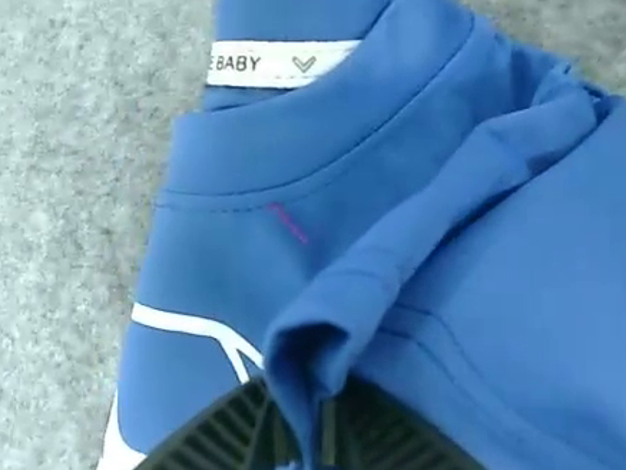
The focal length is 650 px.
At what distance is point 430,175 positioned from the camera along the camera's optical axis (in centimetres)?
14.5

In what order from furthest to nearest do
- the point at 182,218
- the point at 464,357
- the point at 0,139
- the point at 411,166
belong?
the point at 0,139 > the point at 182,218 > the point at 411,166 > the point at 464,357

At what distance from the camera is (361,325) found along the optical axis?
0.109 meters

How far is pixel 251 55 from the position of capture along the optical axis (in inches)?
6.29

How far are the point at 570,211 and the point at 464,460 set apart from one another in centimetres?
5.9

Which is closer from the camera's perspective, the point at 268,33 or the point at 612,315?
the point at 612,315

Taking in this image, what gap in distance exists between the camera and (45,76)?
0.710 feet

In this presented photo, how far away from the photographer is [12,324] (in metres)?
0.218

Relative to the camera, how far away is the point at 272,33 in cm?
15.8

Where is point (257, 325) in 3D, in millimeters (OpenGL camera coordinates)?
(-15, -24, -167)

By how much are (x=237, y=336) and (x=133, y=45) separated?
0.100m

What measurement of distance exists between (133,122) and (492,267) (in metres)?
0.130

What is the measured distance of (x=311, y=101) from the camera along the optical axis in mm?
151

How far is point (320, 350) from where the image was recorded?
0.380 ft

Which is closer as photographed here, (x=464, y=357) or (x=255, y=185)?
(x=464, y=357)

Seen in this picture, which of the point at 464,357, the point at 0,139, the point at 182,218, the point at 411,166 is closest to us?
the point at 464,357

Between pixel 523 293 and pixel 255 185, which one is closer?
pixel 523 293

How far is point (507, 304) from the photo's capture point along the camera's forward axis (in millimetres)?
123

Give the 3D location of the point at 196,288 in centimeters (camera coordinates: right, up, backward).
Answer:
(-3.1, -1.4, -17.1)

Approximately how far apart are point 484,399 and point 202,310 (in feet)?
0.267

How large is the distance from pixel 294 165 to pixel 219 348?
0.055 metres

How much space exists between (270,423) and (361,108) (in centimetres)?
7.3

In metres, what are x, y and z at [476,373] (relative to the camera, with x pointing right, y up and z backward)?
(0.031, -0.026, -0.121)
